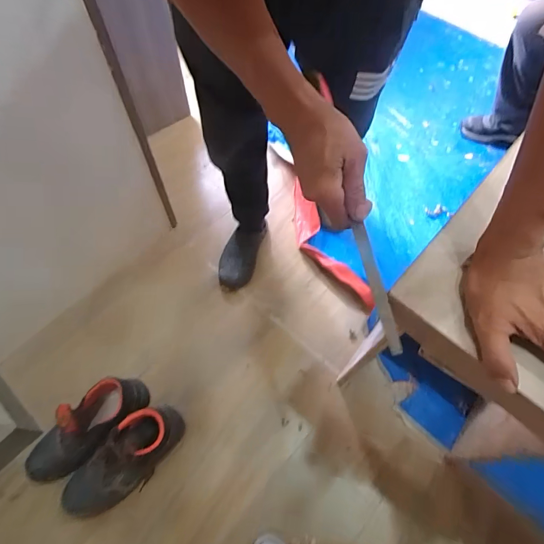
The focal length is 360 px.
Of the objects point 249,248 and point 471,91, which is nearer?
point 249,248

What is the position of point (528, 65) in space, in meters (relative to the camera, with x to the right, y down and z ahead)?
(0.753, -0.606, 1.073)

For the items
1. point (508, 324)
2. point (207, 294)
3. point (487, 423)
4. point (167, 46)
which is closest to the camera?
point (508, 324)

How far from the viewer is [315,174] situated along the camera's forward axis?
1.139 feet

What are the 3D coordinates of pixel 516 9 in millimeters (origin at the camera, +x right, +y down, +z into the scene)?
(1261, -1356, 1884)

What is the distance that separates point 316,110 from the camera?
0.335 metres

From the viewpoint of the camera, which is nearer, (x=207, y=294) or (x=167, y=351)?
(x=167, y=351)

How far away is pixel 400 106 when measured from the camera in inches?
58.27

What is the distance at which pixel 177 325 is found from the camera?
97.9 centimetres

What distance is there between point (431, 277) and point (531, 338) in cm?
9.4

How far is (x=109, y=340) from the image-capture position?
1.049 metres

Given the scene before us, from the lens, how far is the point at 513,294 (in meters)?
0.307

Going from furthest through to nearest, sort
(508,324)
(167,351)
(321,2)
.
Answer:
(167,351) > (321,2) > (508,324)

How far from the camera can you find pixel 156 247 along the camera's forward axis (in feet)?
3.877

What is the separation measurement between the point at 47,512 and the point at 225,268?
0.684 meters

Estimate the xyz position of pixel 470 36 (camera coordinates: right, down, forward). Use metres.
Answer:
(0.927, -1.101, 1.710)

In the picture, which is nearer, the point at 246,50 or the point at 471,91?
the point at 246,50

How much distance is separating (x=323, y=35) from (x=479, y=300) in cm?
45.7

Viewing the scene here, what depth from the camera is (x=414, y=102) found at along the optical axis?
4.908ft

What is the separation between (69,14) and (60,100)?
135 millimetres

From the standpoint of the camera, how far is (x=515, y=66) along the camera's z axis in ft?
3.617

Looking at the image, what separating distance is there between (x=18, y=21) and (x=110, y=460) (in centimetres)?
79.4

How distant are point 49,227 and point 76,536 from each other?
0.660 m
